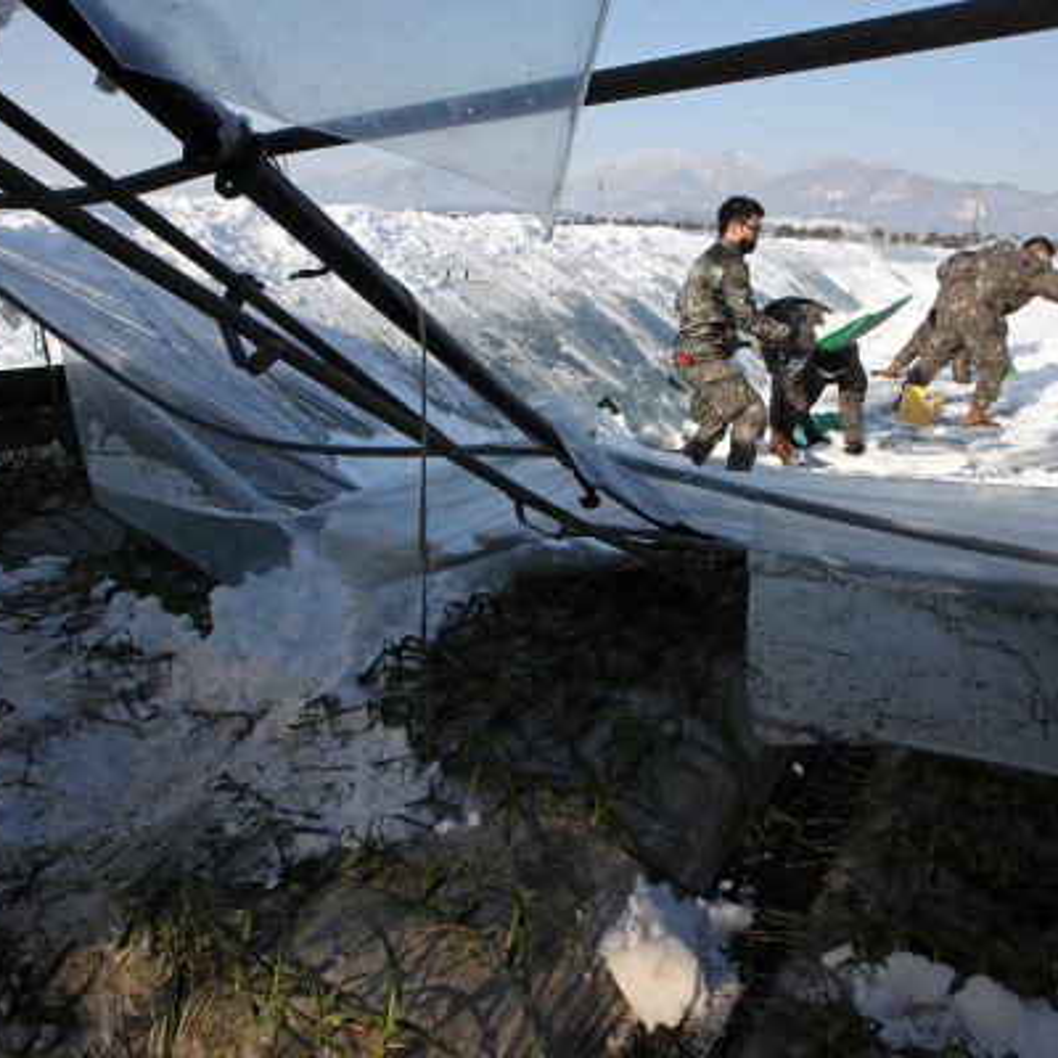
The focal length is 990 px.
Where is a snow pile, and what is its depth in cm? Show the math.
Pixel: (675, 956)
Opposite edges: (641, 876), (694, 1022)
Apparent size = √((694 - 641)² + (1022 - 876)²) = 155 px
Actual size ≈ 34.2 cm
Distance = focal length × actual size / apparent size = 990 × 34.2 / 155 = 218.4 cm
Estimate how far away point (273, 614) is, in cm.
306.0
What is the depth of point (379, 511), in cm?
290.0
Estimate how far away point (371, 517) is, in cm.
288.9
